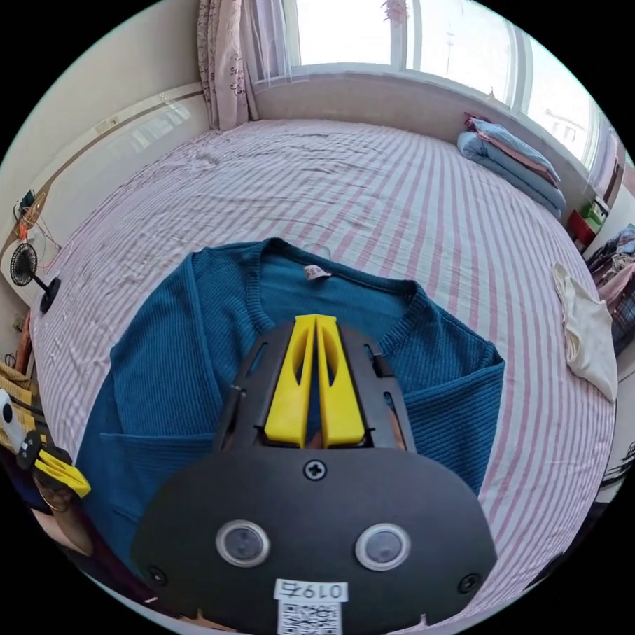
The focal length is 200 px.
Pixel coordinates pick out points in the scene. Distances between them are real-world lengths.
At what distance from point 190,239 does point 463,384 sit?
28.84 inches

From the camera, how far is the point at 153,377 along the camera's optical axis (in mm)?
274

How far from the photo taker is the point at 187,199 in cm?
63.2

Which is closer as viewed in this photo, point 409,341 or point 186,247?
point 409,341

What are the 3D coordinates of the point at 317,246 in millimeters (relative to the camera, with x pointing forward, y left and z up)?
(409, 0, 153)

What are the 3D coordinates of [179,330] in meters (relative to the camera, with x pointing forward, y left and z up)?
(0.317, 0.259, -0.023)

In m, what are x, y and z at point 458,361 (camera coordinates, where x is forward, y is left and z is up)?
(0.276, -0.235, -0.073)

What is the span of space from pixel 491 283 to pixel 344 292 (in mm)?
356

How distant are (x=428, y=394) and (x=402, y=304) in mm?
159

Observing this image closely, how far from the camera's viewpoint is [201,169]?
82.6 centimetres

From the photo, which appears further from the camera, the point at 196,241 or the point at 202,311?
the point at 196,241

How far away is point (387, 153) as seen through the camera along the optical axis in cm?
71.7

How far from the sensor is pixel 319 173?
0.607 metres

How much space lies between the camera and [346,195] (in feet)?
1.684

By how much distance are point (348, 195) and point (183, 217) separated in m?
0.575

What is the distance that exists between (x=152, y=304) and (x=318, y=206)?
1.552 ft

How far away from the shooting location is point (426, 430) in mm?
223

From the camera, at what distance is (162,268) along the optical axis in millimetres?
447

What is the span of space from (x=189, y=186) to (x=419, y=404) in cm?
116.7

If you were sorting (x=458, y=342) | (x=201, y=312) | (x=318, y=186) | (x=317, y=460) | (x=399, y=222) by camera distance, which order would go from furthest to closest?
1. (x=318, y=186)
2. (x=399, y=222)
3. (x=201, y=312)
4. (x=458, y=342)
5. (x=317, y=460)

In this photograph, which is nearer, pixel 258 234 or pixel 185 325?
pixel 185 325

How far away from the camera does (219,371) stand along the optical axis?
0.922 feet

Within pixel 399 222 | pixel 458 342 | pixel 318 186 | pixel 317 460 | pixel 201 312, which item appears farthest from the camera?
pixel 318 186
